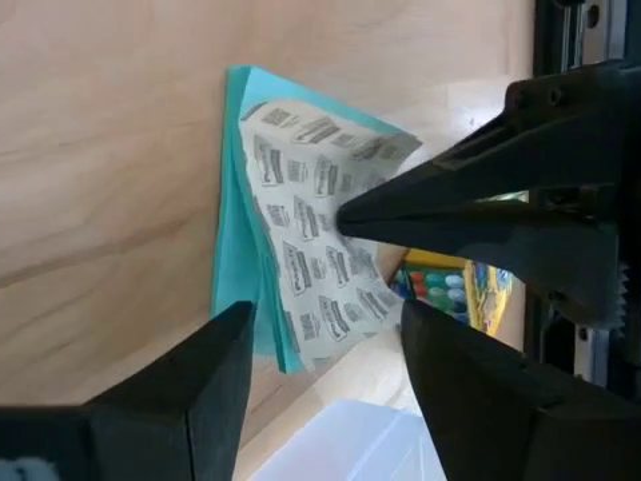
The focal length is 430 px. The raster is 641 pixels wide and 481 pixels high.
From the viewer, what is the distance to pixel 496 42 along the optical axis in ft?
0.917

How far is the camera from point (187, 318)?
10.5 centimetres

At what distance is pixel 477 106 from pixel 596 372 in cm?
16.3

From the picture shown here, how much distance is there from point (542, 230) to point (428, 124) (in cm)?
8.9

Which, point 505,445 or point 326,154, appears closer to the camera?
point 505,445

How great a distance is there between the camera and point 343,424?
0.474ft

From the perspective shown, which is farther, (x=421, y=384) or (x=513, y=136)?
(x=513, y=136)

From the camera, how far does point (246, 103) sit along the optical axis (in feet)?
0.370

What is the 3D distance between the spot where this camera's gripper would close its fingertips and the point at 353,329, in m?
0.054

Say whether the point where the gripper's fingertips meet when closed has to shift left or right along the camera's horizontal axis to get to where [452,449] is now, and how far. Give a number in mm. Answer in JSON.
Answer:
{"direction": "right", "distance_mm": 23}

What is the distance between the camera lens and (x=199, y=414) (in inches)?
2.43

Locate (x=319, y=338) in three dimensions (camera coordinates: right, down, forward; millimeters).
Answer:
(-1, 33, 144)

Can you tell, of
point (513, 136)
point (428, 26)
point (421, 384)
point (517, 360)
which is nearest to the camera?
point (517, 360)

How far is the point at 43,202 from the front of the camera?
0.248 feet

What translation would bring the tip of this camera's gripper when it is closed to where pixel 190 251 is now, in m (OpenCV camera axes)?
(-0.033, -0.016, -0.006)

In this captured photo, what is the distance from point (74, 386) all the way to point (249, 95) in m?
0.080

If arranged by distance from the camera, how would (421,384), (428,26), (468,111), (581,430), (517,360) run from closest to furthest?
(581,430), (517,360), (421,384), (428,26), (468,111)

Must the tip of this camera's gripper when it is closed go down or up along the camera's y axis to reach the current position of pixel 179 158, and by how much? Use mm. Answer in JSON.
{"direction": "up", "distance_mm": 38}

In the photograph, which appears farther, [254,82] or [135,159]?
[254,82]

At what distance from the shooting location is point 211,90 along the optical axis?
105 mm

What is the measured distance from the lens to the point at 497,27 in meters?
0.279

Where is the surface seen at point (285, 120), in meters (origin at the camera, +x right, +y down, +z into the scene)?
(-0.011, -0.035, 0.128)

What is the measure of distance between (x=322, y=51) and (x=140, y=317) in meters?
0.098

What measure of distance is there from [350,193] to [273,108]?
0.173 ft

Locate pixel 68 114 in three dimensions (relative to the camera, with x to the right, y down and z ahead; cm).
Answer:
(-4.8, -2.4, 7.8)

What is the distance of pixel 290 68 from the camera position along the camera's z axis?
0.417 ft

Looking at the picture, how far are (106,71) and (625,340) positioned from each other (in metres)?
0.173
